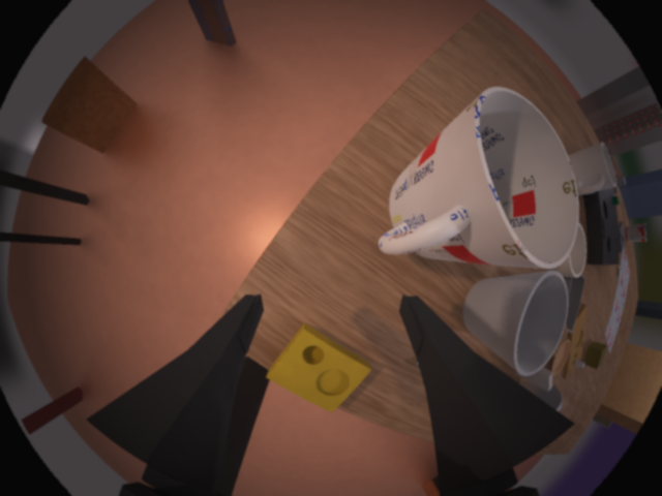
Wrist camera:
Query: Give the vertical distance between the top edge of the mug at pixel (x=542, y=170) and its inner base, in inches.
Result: 4.3
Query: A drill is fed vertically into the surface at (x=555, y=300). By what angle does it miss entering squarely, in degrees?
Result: 81
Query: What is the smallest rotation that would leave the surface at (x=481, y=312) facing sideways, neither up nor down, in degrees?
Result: 9
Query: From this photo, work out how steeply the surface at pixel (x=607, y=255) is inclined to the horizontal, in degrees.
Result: 1
